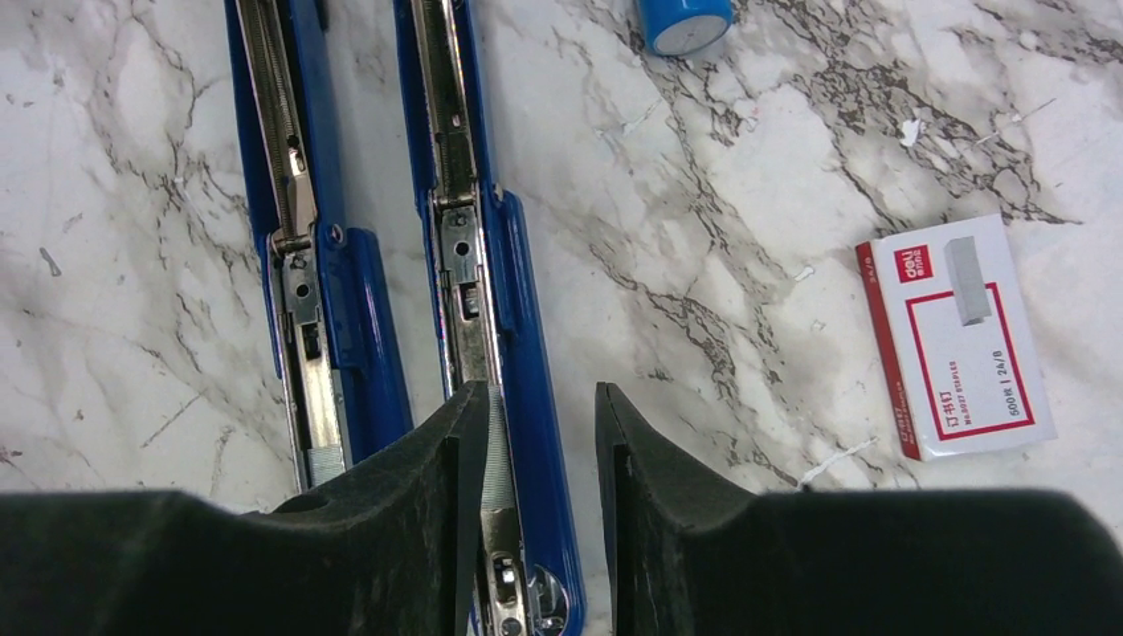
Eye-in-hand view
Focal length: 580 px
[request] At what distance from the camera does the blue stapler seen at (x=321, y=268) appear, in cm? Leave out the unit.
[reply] 16.9
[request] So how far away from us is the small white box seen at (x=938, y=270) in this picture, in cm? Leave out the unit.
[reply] 17.1
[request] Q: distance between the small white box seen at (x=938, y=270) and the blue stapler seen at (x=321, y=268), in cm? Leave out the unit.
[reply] 18.4
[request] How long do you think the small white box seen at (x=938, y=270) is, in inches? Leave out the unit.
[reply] 2.6
